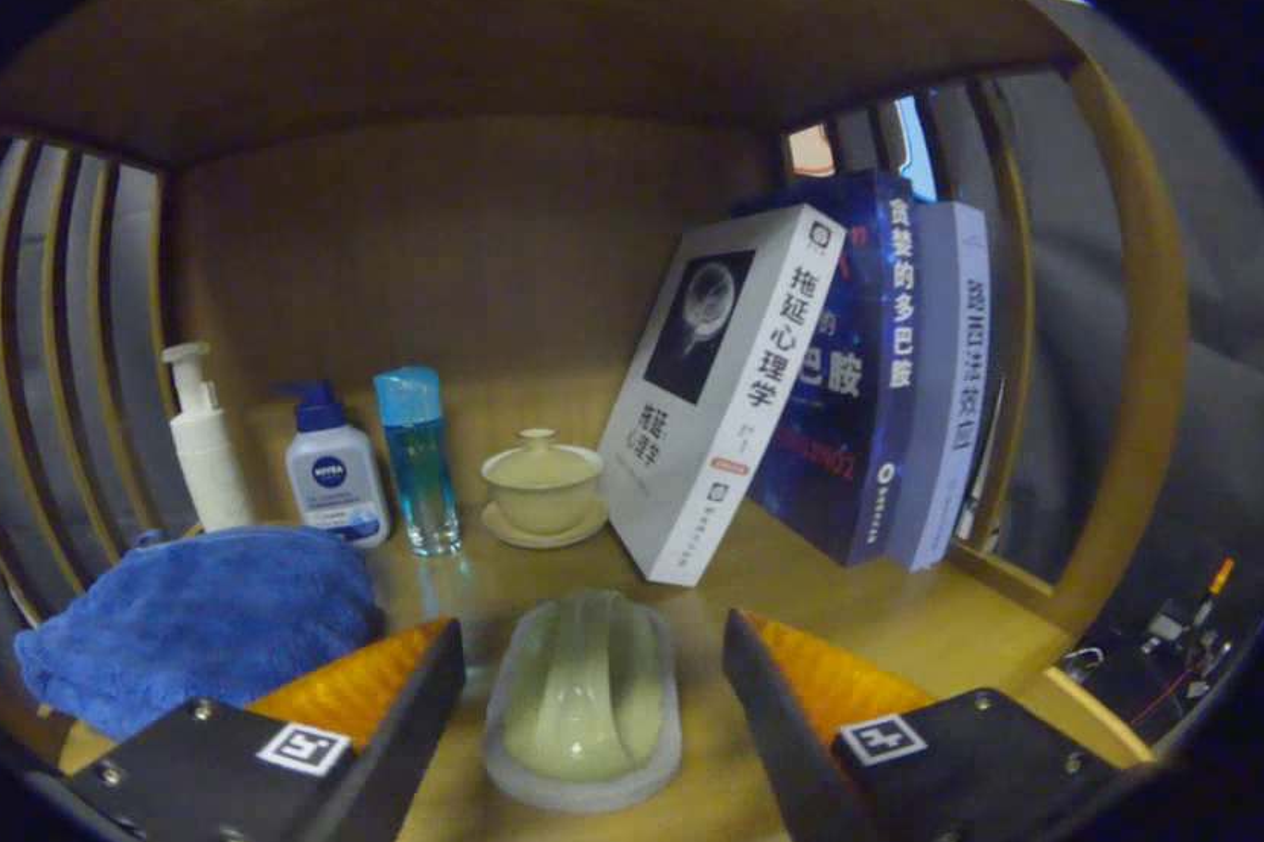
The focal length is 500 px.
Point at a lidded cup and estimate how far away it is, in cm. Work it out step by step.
Location: (541, 484)
Edges: (486, 489), (599, 489)
Size in the image = 599 - 486 = 113 px
Physical size ≈ 7.1 cm
Depth = focal length * physical size / size in the image = 500 * 7.1 / 113 = 31.4 cm
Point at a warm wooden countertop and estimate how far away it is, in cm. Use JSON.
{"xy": [951, 629], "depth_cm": 19.6}
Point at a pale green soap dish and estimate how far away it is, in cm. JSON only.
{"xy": [582, 702], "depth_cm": 13.9}
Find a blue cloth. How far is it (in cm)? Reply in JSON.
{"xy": [197, 621], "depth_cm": 13.4}
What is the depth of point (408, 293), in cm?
34.6
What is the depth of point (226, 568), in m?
0.175
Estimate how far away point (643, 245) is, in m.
0.379
